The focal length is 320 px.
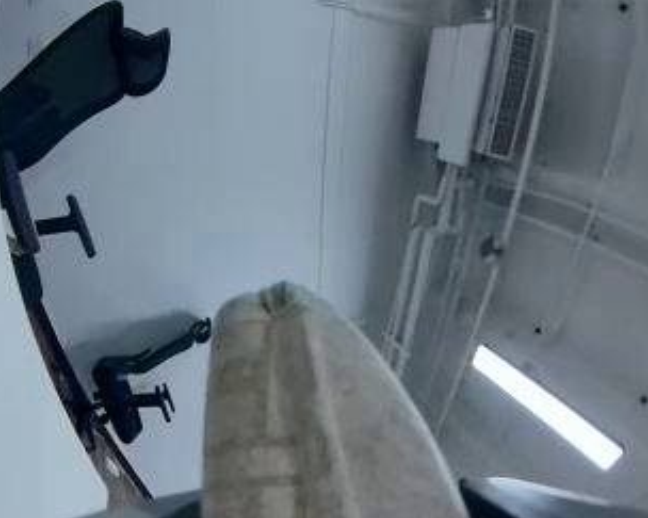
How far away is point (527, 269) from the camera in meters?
2.462

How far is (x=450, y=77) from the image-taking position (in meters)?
2.065

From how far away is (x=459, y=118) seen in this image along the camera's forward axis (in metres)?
2.061

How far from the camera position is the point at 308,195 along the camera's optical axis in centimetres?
238.4

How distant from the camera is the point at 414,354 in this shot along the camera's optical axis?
319.3cm

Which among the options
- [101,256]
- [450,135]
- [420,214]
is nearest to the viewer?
[101,256]

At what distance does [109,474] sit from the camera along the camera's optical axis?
6.302 feet

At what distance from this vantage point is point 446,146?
7.182 feet

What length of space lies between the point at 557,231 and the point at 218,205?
236.8 cm

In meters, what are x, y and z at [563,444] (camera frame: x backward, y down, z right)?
(-2.165, 1.612, 2.223)

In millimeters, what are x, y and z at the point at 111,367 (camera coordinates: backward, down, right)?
(-1715, 615, -1325)

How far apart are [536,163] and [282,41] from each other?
194.0 cm

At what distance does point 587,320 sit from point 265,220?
8.363 ft

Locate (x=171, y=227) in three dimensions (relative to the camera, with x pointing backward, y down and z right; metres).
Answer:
(-1.969, -0.225, -0.957)

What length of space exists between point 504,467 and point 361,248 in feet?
9.558

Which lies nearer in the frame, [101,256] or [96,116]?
[96,116]

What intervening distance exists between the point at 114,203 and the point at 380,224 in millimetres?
2023

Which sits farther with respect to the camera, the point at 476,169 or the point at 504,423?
the point at 504,423

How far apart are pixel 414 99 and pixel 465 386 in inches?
117.51

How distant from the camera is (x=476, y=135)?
2049mm

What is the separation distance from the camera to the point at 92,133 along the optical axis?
1583mm

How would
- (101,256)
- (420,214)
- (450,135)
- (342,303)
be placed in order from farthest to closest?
(342,303)
(420,214)
(450,135)
(101,256)

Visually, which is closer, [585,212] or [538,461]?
[585,212]
